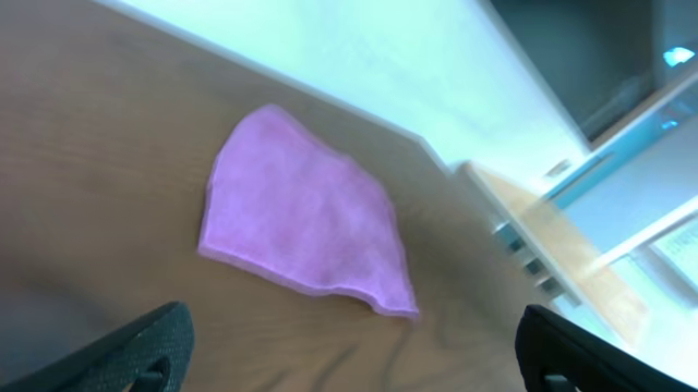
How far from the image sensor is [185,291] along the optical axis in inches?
10.60

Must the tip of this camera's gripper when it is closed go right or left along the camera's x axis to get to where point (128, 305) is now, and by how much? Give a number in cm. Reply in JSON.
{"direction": "left", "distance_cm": 14.9}

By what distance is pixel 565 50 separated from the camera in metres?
1.204

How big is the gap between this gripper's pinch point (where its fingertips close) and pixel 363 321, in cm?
30.0

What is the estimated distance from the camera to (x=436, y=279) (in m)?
0.556

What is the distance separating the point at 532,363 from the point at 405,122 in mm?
993

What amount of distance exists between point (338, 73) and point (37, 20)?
0.523 meters

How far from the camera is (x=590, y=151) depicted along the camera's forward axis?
2.170m

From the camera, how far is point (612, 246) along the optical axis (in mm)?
2886

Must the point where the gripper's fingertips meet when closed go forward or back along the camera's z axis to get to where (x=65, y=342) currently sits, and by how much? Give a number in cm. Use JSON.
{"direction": "forward", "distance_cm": 10.5}

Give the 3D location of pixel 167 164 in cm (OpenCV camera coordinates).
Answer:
(-18.0, -3.1, 34.4)

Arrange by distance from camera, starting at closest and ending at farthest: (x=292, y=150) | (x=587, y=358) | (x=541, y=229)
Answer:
1. (x=587, y=358)
2. (x=292, y=150)
3. (x=541, y=229)

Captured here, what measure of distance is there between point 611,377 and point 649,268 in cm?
358.9

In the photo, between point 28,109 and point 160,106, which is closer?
point 28,109

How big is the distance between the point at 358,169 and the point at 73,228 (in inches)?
17.89

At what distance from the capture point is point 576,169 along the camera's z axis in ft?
7.662

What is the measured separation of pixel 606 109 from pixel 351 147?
176.5 cm

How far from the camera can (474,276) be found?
669 mm

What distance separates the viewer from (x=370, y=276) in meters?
0.442

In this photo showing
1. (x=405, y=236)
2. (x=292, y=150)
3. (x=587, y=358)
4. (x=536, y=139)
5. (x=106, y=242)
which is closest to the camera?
(x=587, y=358)

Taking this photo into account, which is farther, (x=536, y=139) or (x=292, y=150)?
(x=536, y=139)

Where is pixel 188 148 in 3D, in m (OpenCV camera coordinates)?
(-0.176, -0.052, 0.380)

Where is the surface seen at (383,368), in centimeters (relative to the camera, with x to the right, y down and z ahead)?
(3.2, 17.1, 35.1)

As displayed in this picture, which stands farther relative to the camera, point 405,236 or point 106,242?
point 405,236

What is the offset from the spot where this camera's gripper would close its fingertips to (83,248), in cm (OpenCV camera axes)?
(-18.3, 0.2, 14.5)

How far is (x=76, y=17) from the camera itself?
40.4 cm

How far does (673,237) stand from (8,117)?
3.713 m
